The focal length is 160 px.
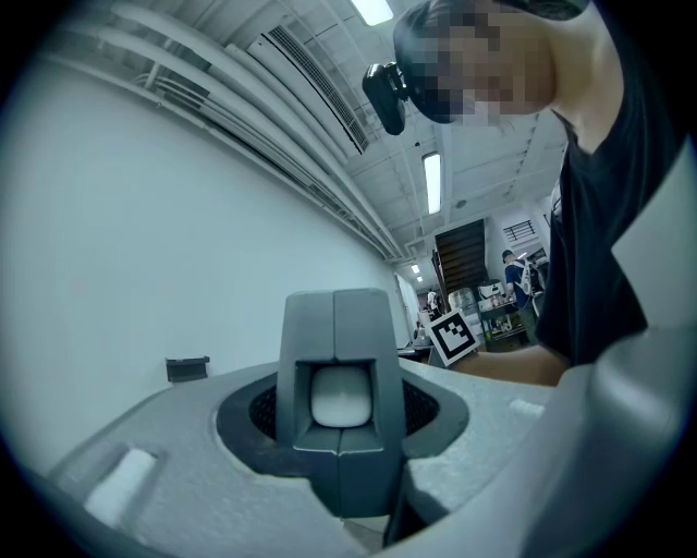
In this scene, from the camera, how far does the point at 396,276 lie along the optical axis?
4304 millimetres

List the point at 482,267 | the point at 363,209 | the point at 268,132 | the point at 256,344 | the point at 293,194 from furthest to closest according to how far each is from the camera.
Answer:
the point at 482,267 → the point at 363,209 → the point at 293,194 → the point at 268,132 → the point at 256,344

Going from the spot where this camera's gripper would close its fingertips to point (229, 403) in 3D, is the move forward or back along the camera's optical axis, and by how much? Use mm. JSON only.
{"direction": "back", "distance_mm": 59}

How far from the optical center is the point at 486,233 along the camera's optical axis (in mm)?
3198

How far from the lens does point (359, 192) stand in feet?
5.856

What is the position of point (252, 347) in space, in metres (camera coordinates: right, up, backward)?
(-0.494, -0.382, -0.781)

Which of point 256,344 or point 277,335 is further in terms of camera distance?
point 277,335

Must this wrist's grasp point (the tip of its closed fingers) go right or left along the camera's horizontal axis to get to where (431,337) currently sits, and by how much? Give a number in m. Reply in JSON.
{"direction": "right", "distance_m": 0.117}

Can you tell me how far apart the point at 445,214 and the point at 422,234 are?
80.7 centimetres

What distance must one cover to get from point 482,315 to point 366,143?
3.761 meters

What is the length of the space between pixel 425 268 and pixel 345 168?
147.68 inches

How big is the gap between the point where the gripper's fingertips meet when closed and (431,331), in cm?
16.0

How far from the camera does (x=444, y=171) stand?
1.709m

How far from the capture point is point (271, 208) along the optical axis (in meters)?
1.218

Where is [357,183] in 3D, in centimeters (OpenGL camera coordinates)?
(18.8, 125.7, -205.5)

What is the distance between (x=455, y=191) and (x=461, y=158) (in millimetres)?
684

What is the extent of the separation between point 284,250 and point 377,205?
1896 millimetres

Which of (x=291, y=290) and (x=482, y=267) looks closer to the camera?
(x=291, y=290)

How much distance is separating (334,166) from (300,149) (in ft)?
1.158

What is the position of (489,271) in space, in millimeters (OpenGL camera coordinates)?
(3876, 116, -3545)

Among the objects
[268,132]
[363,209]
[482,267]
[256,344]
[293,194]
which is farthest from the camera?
[482,267]

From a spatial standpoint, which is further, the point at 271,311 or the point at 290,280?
the point at 290,280

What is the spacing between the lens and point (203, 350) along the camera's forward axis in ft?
1.858

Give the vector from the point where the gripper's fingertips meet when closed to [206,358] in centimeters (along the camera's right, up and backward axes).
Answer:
(-56.5, -27.9, -40.1)

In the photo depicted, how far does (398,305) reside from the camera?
3.955 meters

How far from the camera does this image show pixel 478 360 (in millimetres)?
177

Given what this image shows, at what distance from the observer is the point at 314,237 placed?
1633 mm
